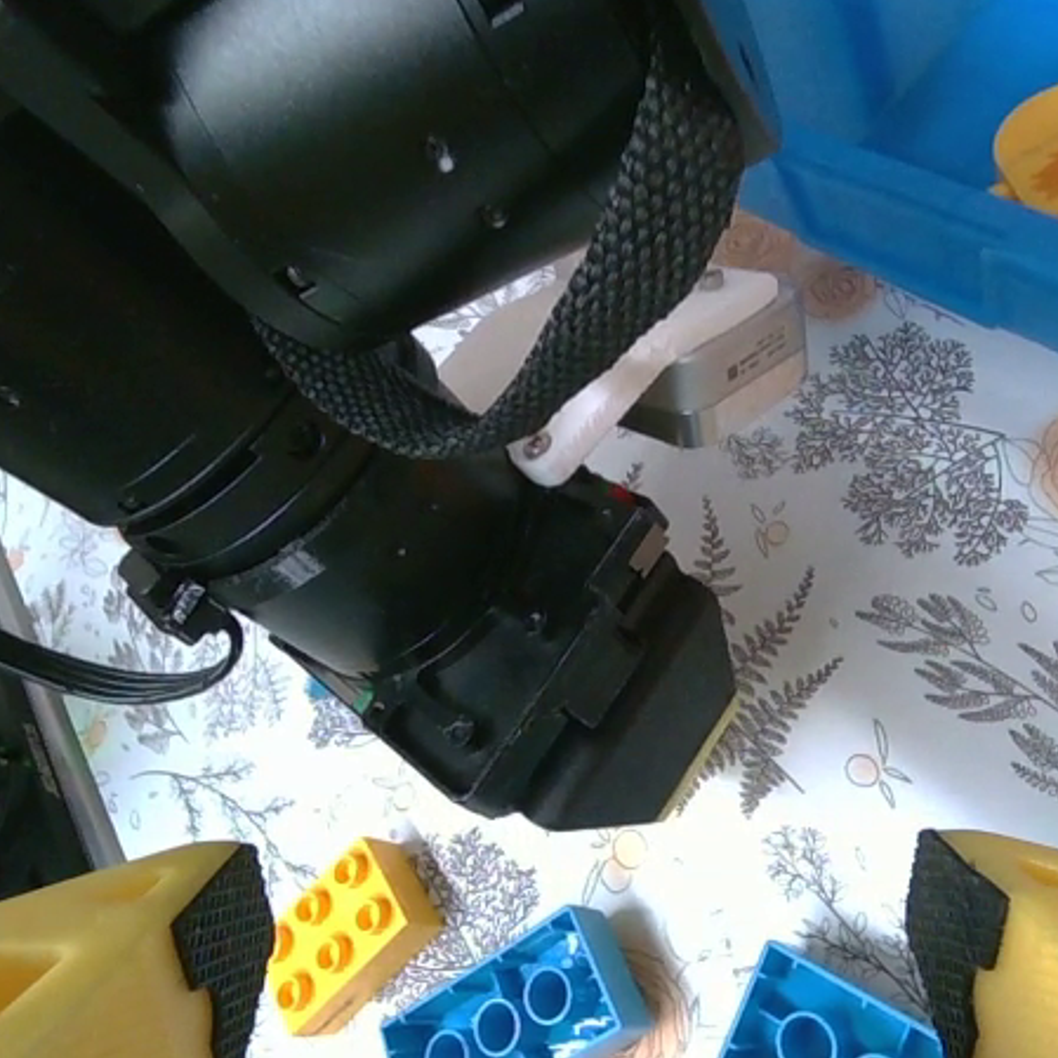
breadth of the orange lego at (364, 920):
3.5 centimetres.
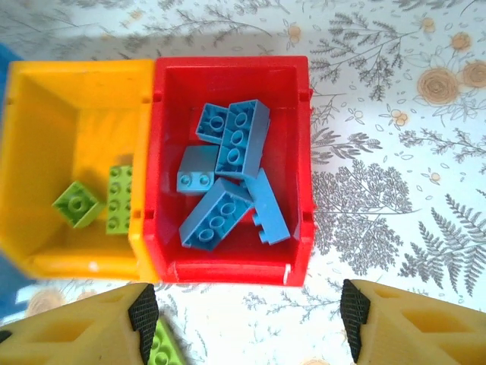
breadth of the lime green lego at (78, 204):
3.8 centimetres.
